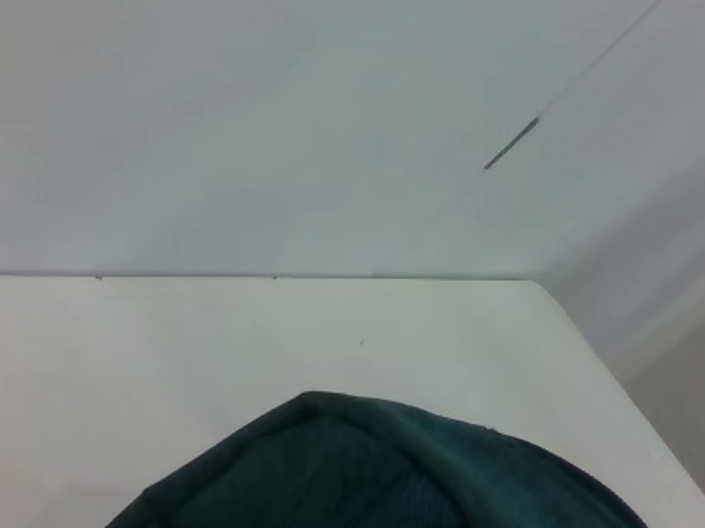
For this image, determine the depth of the surface at (581,101).
~59.7 cm

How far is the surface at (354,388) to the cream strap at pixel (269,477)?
not found

What distance is the white table at pixel (52,374) from the camera at?
~42.1 cm

